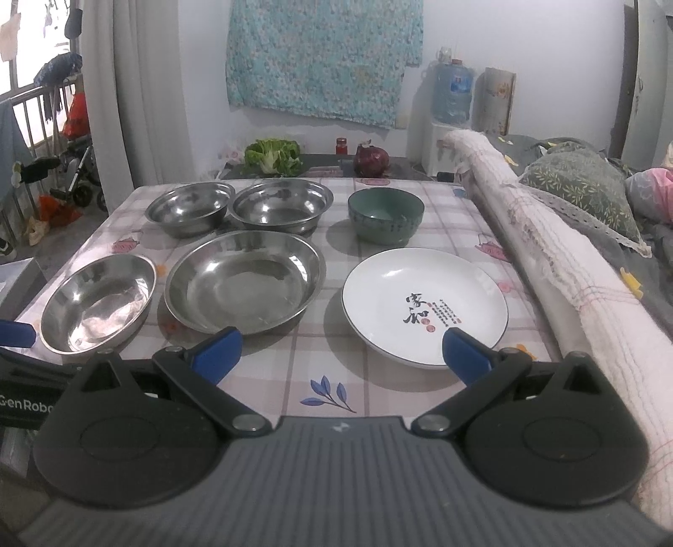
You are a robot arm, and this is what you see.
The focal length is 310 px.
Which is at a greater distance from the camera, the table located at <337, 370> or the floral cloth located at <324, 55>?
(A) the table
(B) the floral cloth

B

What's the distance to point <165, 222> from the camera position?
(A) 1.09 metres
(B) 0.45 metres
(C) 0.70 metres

B

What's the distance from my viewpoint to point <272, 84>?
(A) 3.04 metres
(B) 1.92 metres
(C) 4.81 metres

B

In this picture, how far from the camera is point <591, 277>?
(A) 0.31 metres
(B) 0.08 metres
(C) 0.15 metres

A

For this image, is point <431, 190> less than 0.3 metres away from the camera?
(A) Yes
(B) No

B

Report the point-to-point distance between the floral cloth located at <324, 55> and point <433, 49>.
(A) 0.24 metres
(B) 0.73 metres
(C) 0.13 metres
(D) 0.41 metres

B

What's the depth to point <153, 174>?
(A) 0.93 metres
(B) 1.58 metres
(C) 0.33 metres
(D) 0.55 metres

B

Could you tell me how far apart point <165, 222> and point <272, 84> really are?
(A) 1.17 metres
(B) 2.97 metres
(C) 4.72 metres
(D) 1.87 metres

D

